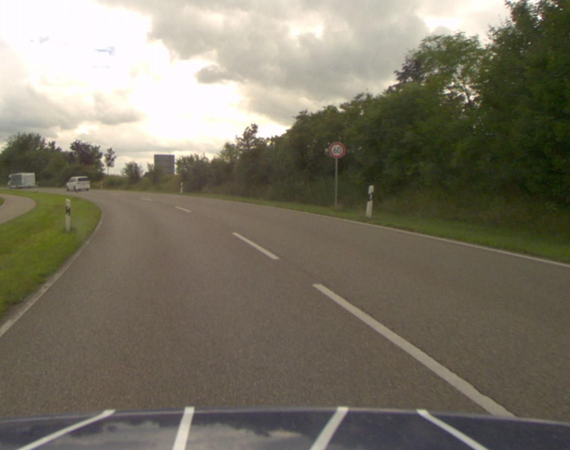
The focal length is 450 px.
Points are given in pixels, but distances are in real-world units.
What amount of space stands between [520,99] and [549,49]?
148 centimetres

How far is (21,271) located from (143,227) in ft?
22.8

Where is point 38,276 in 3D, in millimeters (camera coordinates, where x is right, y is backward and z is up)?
(-4310, -7300, -919)

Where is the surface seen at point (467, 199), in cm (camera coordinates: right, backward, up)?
(559, -1622, 89)

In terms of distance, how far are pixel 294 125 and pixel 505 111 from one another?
15.3 m

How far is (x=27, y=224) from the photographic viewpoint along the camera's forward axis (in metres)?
16.4

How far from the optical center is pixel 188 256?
9540mm

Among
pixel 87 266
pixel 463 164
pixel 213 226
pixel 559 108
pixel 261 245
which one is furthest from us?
pixel 463 164

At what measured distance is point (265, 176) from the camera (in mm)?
31744

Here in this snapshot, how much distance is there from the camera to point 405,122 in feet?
62.3

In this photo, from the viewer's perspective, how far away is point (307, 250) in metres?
9.95

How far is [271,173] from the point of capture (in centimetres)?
3187

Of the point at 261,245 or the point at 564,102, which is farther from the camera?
the point at 564,102

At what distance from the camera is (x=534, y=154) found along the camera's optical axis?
1275 cm

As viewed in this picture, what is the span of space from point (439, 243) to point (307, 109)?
16.6m

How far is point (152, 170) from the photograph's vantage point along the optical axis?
174 ft

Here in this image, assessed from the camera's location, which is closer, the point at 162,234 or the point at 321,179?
the point at 162,234

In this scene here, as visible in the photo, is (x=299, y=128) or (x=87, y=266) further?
(x=299, y=128)

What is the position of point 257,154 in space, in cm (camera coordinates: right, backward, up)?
(-233, -3330, 522)

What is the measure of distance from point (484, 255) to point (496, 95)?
734 centimetres

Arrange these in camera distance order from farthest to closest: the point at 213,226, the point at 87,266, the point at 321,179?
the point at 321,179
the point at 213,226
the point at 87,266

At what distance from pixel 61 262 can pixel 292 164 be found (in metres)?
19.3

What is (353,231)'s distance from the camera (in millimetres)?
12881
